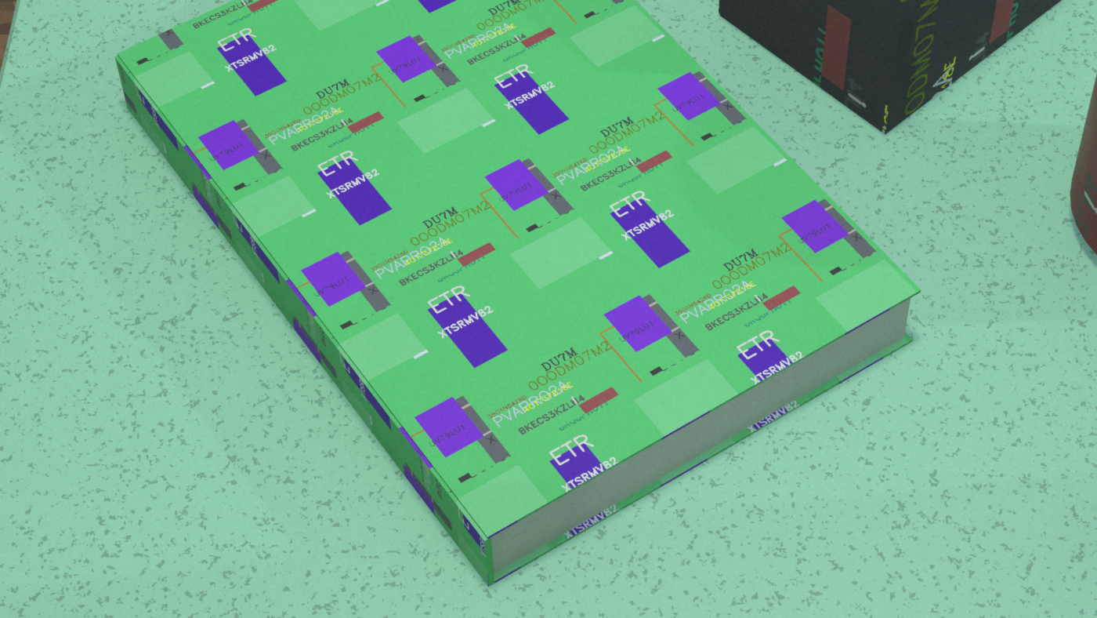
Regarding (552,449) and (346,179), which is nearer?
(552,449)

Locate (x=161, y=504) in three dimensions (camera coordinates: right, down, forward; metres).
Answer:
(-0.105, 0.053, 0.626)

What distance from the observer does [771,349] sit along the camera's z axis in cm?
62.4

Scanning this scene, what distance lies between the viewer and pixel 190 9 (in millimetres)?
743

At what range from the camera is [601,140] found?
2.204 ft

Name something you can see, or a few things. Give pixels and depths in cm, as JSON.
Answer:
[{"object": "book", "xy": [518, 242], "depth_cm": 64.9}]

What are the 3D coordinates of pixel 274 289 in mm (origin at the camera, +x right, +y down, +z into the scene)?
(-78, -6, 659)

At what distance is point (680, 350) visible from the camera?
62.4cm

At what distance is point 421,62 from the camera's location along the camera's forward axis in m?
0.693

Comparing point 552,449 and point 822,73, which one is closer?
point 552,449

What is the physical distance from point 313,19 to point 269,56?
0.020 metres

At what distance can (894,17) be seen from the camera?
66.4 centimetres

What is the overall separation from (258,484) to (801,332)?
15.4cm

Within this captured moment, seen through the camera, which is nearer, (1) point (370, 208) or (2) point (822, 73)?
(1) point (370, 208)

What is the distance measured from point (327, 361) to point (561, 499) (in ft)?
0.281

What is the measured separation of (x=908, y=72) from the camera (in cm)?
68.7

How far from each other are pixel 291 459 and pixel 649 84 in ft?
0.514

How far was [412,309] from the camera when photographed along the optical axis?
63.5 centimetres
